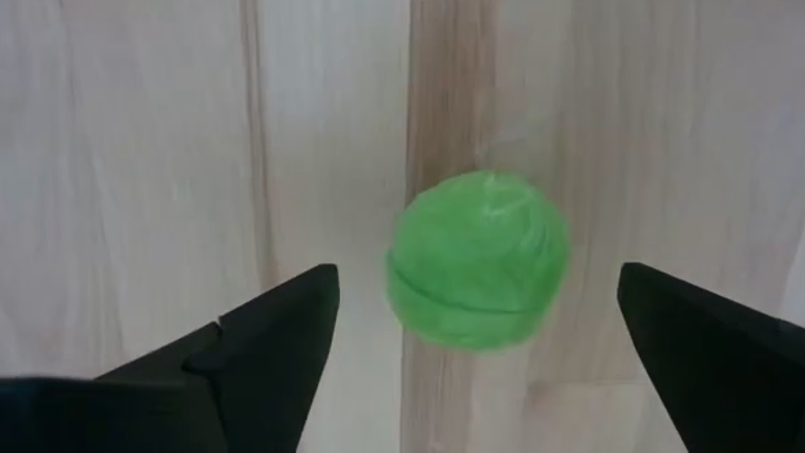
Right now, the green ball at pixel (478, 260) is 0.9 centimetres from the gripper tips.
